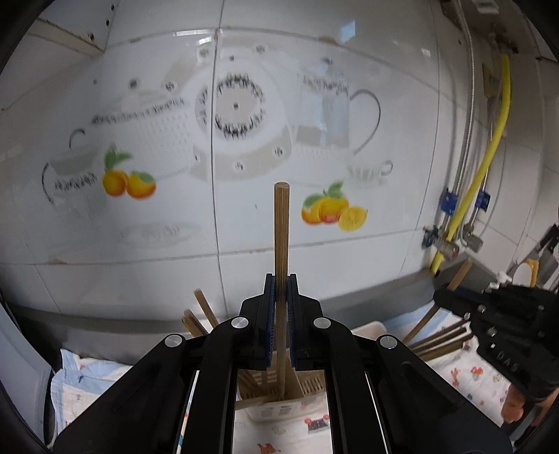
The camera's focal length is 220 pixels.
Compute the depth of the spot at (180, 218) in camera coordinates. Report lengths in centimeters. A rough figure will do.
Approx. 21 centimeters
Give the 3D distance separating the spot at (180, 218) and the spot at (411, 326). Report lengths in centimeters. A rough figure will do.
Approx. 50 centimeters
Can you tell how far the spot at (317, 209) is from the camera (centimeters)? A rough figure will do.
Approx. 26 centimeters
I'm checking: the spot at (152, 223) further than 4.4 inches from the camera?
Yes
